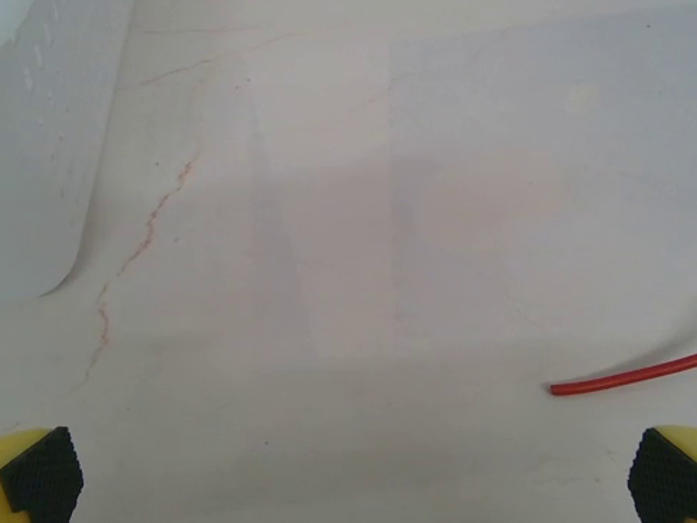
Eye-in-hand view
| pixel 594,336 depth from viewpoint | 16.8 cm |
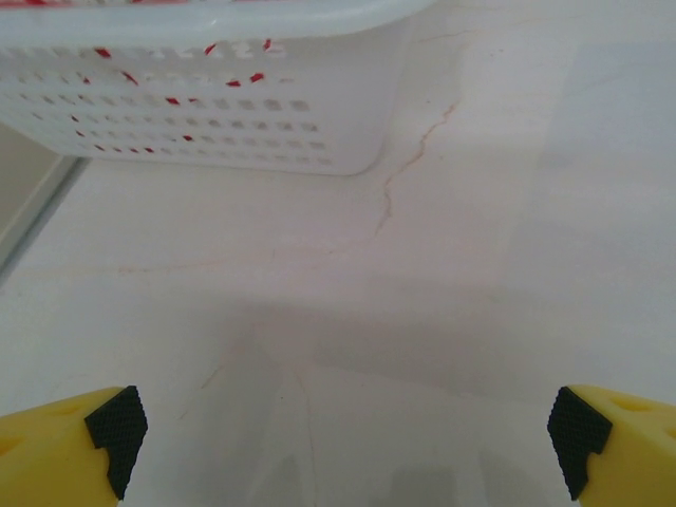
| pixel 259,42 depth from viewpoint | 11.6 cm |
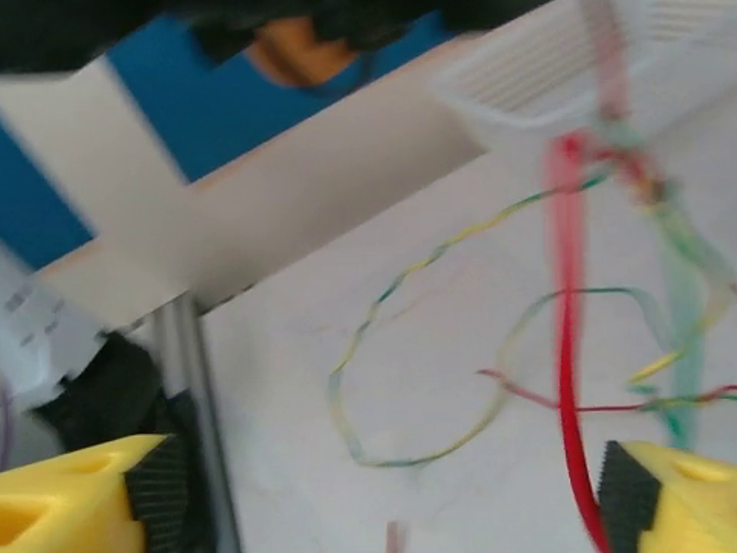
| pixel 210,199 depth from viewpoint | 75.9 cm |
